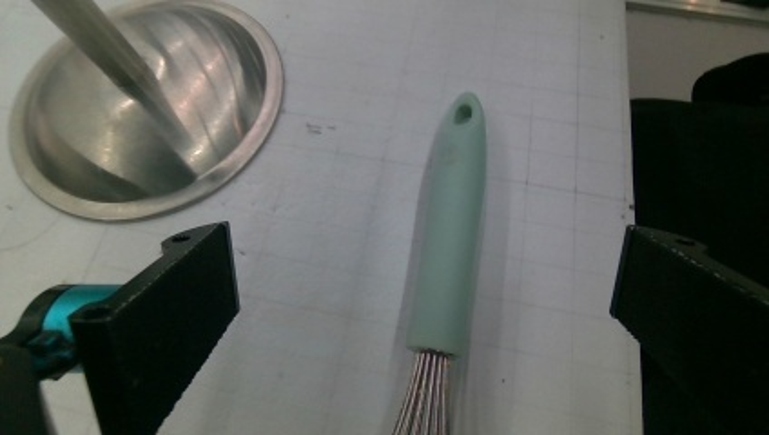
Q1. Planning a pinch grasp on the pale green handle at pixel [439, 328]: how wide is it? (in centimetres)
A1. Best guess: 2.3 cm.

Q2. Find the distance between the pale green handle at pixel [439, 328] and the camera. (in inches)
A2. Roughly 5.6 in.

